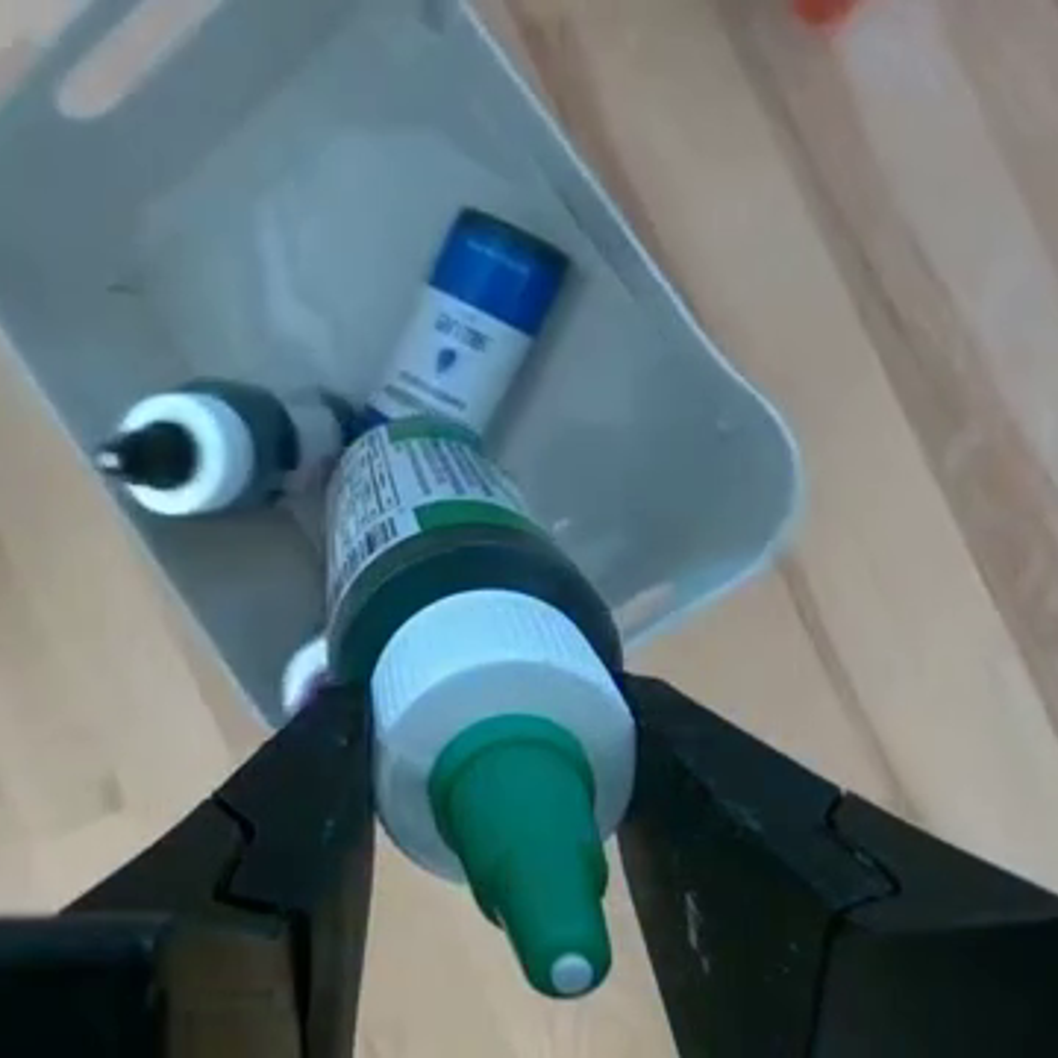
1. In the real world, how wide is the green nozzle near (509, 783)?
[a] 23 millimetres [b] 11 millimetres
[b] 11 millimetres
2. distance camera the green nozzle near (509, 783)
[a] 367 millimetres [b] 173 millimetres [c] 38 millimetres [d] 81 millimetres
[d] 81 millimetres
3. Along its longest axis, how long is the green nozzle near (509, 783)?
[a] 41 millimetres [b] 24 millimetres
[b] 24 millimetres
